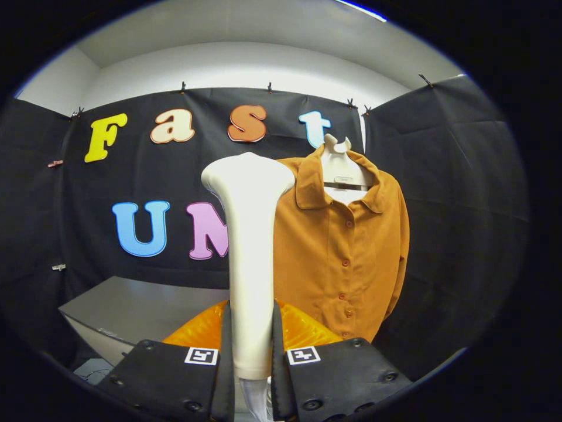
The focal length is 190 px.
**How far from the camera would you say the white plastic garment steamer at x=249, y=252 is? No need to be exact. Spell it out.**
five inches

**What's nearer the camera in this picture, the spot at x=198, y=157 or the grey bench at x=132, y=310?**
the grey bench at x=132, y=310

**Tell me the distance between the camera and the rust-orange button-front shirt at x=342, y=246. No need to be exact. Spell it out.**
sixteen inches

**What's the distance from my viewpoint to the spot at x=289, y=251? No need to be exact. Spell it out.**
fifteen inches

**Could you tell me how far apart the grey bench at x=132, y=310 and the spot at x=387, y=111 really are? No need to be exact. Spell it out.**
sixty-three inches

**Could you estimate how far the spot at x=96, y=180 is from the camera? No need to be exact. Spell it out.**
twenty-six inches

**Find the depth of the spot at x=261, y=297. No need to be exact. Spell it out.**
four inches

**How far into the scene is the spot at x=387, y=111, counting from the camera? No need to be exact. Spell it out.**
thirty-six inches

